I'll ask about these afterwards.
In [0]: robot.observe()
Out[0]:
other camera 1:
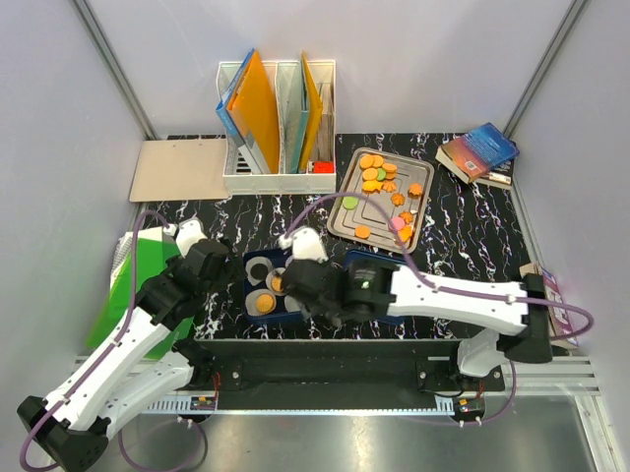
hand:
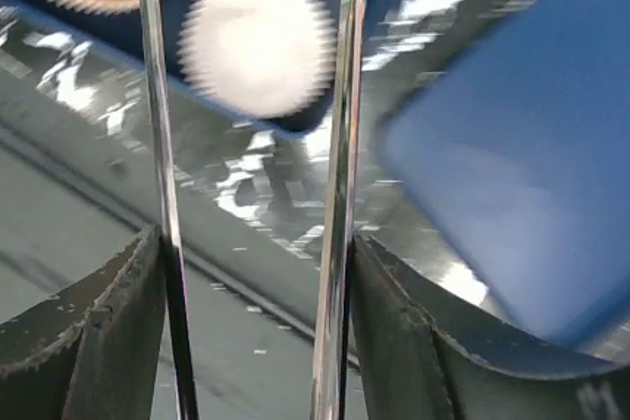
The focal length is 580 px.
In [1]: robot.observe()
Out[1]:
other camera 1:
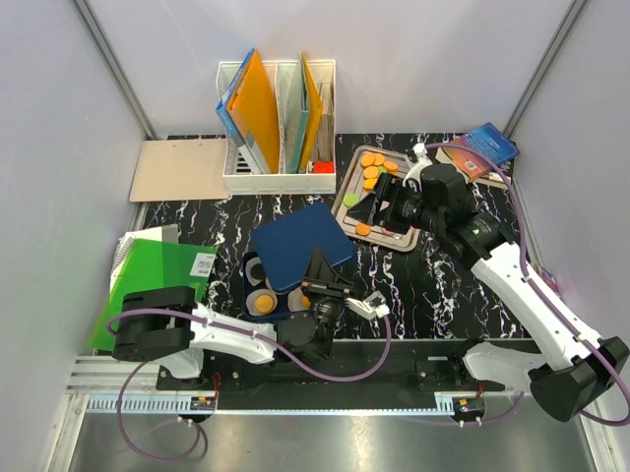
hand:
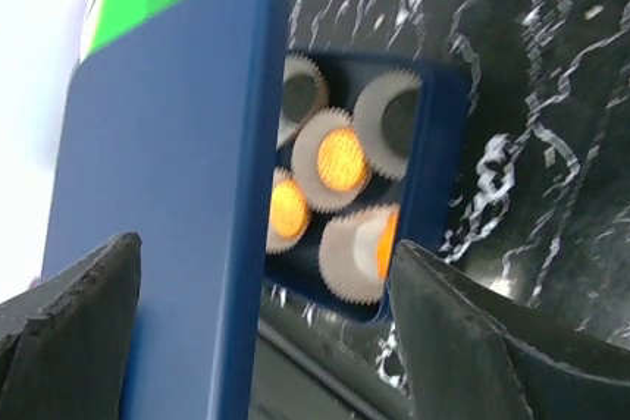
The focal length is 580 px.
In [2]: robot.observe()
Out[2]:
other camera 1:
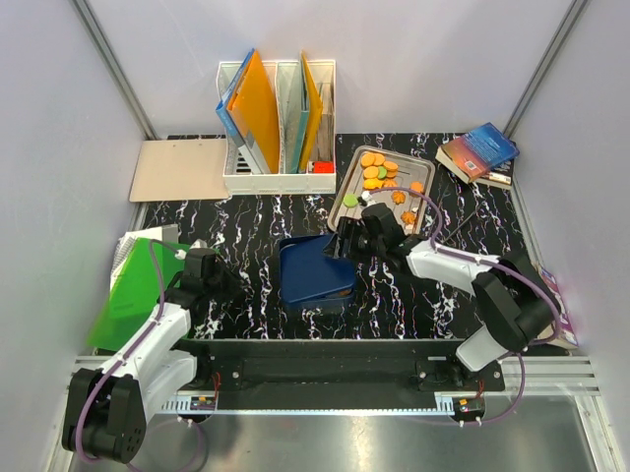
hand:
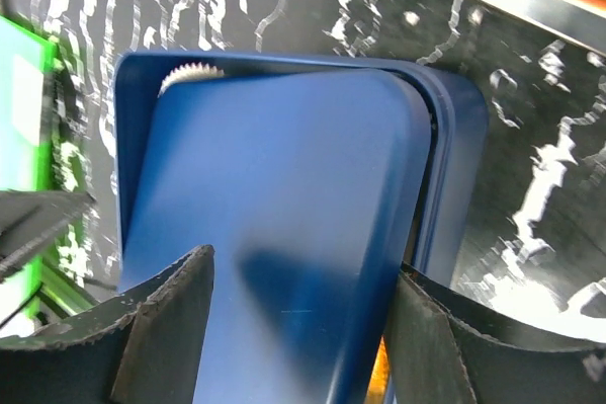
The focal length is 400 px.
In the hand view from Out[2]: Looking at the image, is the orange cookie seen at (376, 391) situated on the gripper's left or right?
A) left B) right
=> B
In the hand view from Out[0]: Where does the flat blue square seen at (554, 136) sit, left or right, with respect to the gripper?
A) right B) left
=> A
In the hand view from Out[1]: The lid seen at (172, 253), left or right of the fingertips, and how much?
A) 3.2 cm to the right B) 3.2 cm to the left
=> B
